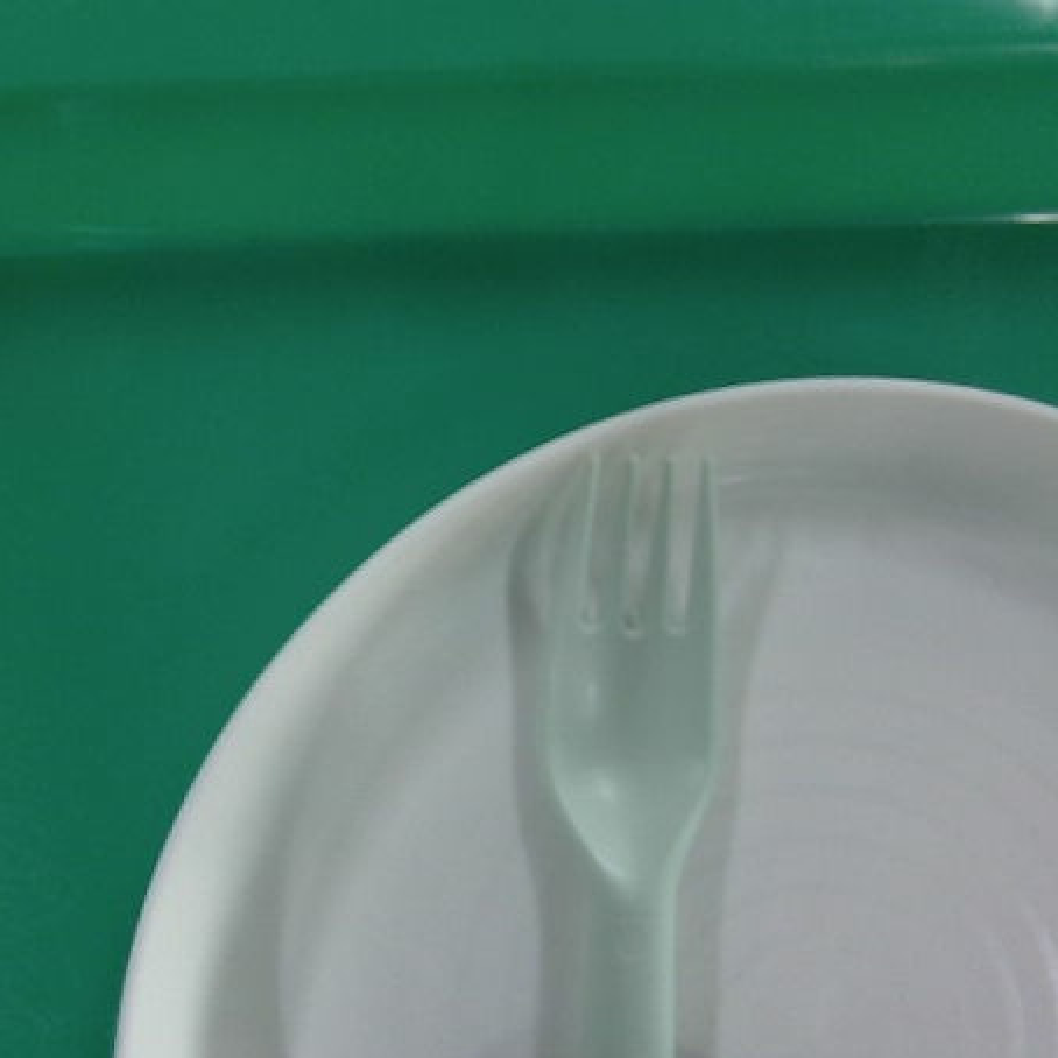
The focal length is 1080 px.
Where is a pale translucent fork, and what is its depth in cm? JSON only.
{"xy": [625, 746], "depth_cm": 15.1}
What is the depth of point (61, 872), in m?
0.158
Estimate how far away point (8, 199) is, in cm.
14.6
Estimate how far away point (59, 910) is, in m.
0.158
